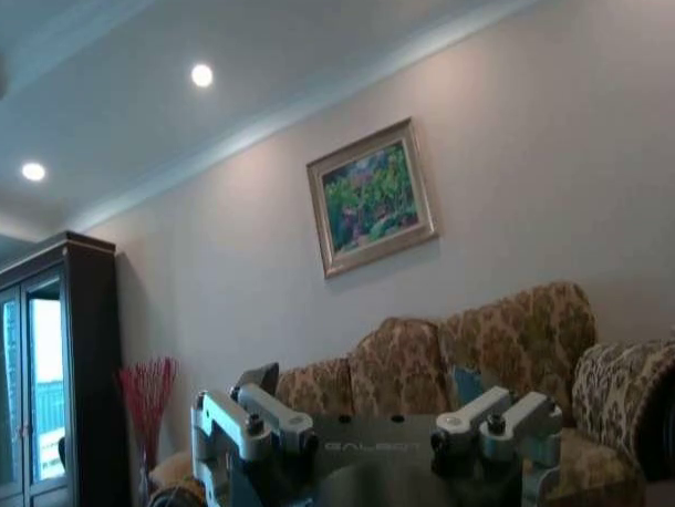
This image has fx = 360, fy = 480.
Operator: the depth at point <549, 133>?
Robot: 2.177 m
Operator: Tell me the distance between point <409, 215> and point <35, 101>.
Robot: 2.466 m
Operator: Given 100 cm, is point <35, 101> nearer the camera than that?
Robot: no
